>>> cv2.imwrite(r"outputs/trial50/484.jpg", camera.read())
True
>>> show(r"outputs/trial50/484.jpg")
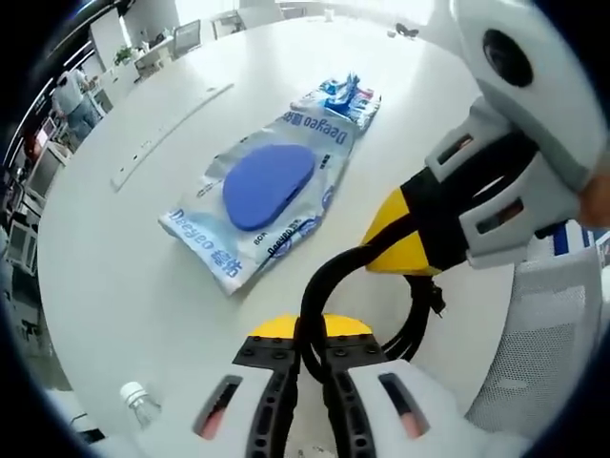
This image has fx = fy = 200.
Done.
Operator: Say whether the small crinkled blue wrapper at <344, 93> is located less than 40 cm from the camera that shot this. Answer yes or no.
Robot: Yes.
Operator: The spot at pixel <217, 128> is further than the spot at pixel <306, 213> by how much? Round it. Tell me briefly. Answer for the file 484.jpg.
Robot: 6 cm, approximately.
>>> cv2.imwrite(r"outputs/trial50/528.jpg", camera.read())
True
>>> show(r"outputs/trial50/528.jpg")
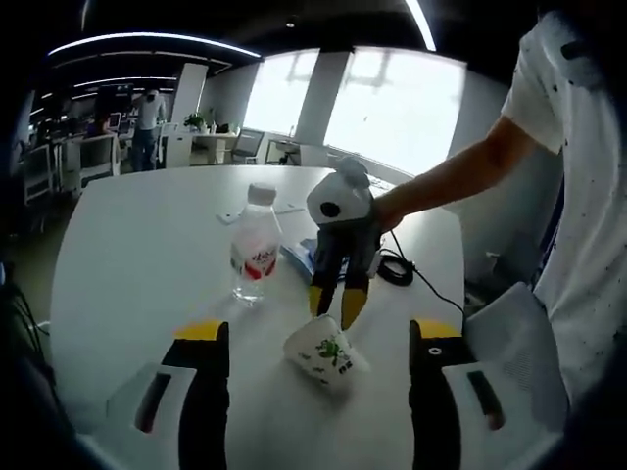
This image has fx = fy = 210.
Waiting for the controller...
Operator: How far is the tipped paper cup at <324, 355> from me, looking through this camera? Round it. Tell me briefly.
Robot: It's roughly 19 cm from the lens.
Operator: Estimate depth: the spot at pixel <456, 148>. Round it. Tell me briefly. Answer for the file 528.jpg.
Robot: 190 cm.
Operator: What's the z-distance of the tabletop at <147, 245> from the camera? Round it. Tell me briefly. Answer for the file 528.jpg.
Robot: The camera is 31 cm from the tabletop at <147, 245>.
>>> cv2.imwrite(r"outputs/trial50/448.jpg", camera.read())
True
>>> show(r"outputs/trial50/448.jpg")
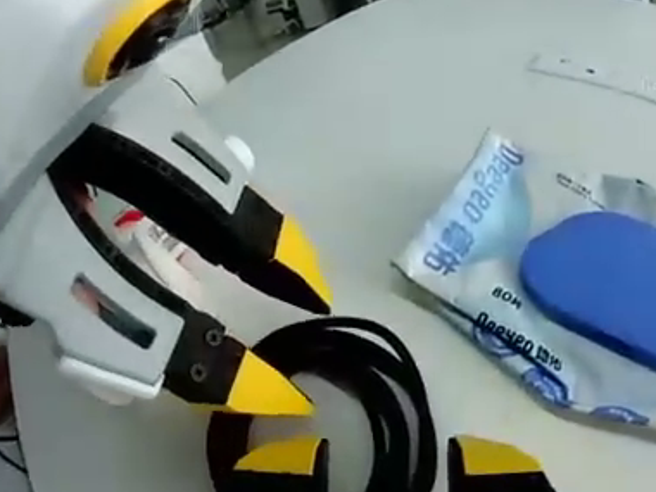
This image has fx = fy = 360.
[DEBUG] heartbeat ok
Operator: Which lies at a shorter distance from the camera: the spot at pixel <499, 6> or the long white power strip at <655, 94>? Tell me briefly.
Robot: That would be the long white power strip at <655, 94>.
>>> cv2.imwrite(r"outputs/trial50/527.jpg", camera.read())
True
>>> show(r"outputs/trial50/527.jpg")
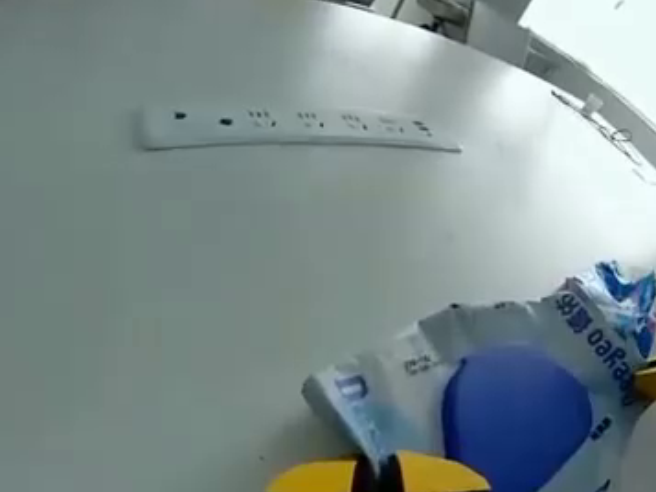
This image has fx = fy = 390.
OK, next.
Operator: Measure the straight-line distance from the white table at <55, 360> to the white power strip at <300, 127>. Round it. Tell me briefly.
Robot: About 23 cm.
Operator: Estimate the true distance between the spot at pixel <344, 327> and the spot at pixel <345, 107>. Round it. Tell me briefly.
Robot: ~24 cm
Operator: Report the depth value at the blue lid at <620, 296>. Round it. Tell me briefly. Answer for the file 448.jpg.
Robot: Roughly 12 cm from the viewpoint.
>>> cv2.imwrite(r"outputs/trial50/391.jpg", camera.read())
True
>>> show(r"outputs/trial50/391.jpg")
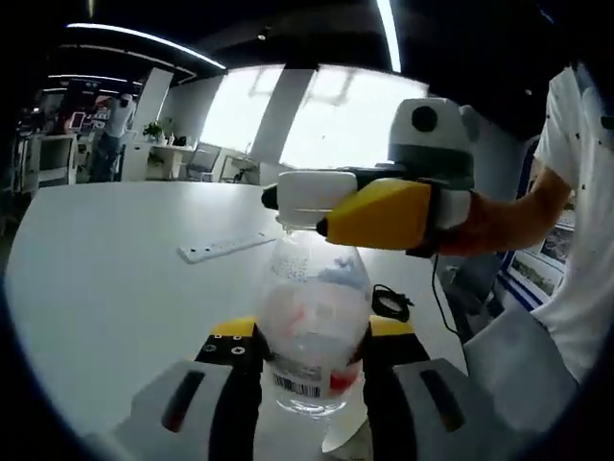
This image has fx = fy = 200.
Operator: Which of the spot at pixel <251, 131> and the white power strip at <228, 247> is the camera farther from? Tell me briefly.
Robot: I think the spot at pixel <251, 131>.
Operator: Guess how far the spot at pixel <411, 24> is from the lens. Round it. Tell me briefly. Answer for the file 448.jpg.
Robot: About 49 cm.
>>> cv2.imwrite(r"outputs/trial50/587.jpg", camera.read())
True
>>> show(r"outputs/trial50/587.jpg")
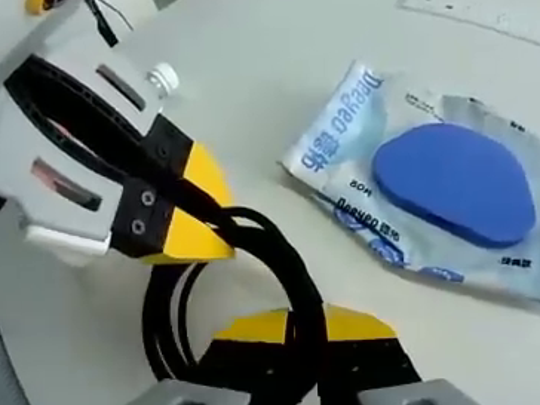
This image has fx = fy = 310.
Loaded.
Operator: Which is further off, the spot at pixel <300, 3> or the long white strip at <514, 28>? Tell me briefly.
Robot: The spot at pixel <300, 3> sits farther back.
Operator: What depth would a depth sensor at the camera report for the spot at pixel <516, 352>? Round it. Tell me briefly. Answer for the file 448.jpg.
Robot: 13 cm from the camera.
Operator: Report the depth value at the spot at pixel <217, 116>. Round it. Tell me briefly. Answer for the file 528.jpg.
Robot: Roughly 455 cm.
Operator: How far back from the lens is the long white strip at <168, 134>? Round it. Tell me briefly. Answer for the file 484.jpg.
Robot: Around 25 cm.
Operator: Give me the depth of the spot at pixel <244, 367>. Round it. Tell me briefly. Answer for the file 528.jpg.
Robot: I'd estimate 19 cm.
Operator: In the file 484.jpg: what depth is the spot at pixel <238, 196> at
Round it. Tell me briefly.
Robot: That's 19 cm.
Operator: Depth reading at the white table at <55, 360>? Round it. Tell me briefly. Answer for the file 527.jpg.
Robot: It's roughly 12 cm from the lens.
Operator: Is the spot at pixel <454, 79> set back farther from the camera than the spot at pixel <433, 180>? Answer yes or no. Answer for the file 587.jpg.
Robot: Yes.
